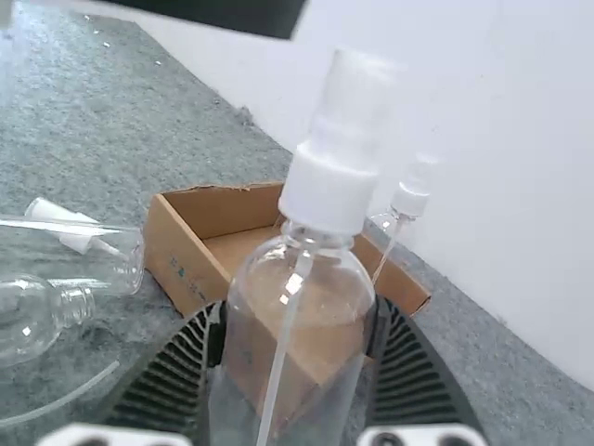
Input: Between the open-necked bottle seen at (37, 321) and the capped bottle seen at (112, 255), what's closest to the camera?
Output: The open-necked bottle.
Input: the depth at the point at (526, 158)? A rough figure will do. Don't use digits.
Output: Sixteen inches.
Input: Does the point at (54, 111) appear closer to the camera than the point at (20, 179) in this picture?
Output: No.
